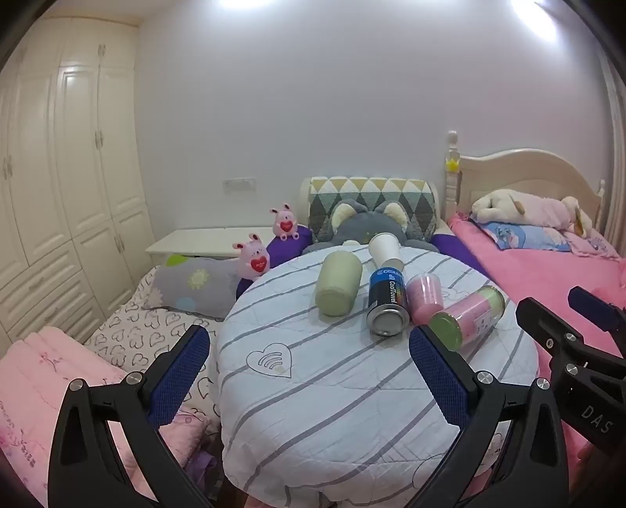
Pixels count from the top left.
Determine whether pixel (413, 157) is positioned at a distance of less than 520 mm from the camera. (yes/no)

no

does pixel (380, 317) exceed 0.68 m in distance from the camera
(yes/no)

no

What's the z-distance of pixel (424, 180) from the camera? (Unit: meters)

approx. 1.208 m

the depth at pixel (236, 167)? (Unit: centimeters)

approx. 141.5 cm

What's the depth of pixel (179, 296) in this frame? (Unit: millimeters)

approx. 1078 mm

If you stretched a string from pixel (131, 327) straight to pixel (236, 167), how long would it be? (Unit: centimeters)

approx. 112.8 cm

